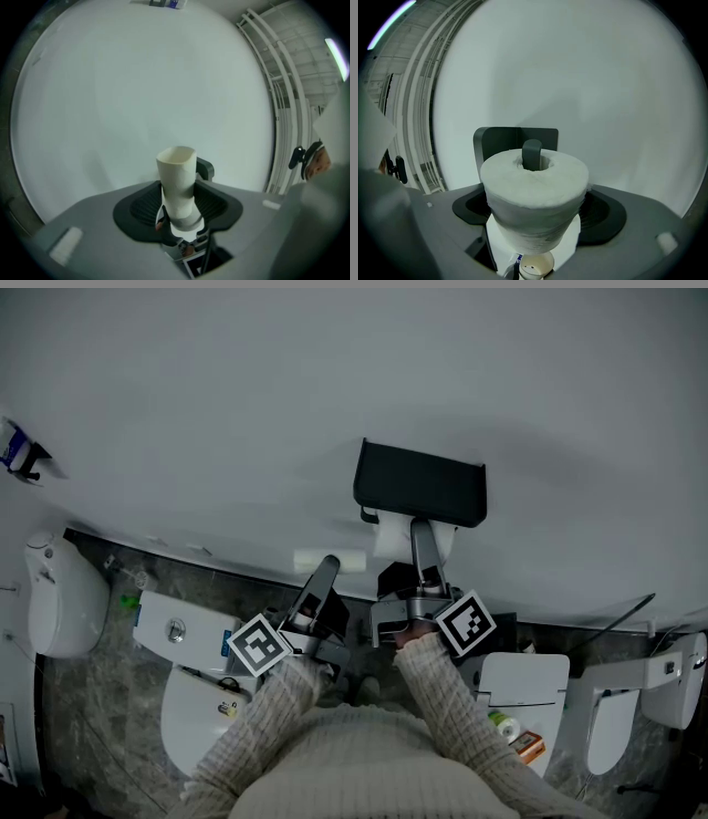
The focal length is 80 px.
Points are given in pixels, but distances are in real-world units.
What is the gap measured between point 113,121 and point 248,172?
0.659 metres

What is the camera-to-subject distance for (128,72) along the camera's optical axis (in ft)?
0.579

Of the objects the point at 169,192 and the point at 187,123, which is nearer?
the point at 169,192

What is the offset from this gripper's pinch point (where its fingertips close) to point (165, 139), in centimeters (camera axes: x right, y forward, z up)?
(-3.5, 11.2, 5.4)

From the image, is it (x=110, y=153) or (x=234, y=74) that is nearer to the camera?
(x=110, y=153)

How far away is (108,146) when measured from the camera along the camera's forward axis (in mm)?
178

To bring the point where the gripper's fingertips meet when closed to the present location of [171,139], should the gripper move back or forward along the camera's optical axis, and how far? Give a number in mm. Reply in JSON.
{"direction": "forward", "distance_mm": 117}

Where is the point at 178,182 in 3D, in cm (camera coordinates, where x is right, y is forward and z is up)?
(0.4, 9.0, -5.0)

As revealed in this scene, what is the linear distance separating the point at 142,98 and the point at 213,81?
10.41 inches

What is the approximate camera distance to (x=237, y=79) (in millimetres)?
307

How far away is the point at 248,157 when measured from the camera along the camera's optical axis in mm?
355

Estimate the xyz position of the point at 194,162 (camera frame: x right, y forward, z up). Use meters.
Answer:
(0.023, 0.095, -0.027)

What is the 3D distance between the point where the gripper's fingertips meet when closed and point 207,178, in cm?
10.0

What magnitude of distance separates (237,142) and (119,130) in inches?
16.83

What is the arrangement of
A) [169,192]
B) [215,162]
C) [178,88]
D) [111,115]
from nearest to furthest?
[169,192], [111,115], [178,88], [215,162]

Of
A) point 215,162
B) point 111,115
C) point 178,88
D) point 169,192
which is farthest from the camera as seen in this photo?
point 215,162

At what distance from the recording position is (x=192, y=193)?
10.3 centimetres

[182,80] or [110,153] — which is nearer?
[110,153]

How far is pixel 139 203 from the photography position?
62mm

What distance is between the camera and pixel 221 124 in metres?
0.275

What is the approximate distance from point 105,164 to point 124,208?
0.197 m

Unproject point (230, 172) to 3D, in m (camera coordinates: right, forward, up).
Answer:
(0.245, 0.310, -0.145)

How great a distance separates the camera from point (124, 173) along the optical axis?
0.636ft

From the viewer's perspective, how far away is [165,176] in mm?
92

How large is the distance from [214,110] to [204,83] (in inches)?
4.05

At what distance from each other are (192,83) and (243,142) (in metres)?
0.341

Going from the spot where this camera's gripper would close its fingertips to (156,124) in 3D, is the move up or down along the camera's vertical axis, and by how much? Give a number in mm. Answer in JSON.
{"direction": "up", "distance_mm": 94}
